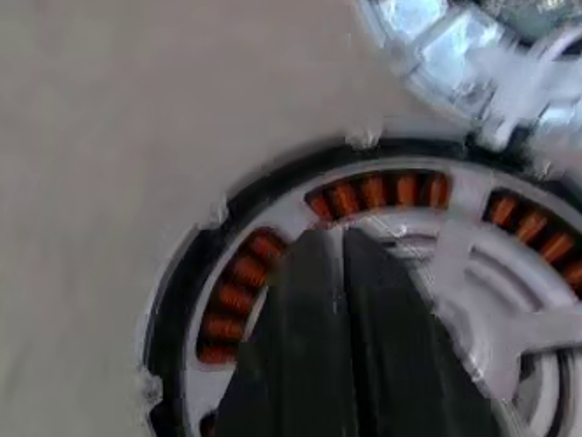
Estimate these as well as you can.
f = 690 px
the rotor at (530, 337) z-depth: 11.9 cm
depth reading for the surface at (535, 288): 12.2 cm
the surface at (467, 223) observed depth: 12.9 cm
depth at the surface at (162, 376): 11.1 cm
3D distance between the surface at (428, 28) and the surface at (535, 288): 5.3 cm
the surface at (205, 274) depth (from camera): 11.5 cm
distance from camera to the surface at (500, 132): 13.1 cm
